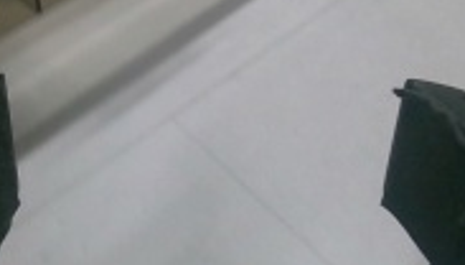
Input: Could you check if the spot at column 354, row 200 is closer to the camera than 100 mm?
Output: No
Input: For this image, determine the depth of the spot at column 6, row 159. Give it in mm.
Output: ~99 mm
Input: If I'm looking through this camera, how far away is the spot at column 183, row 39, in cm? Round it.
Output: ~22 cm
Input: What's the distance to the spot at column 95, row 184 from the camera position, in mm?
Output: ~175 mm
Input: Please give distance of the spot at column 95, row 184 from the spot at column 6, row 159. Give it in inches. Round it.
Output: ~3 in
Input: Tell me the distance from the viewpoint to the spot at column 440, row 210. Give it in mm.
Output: ~98 mm
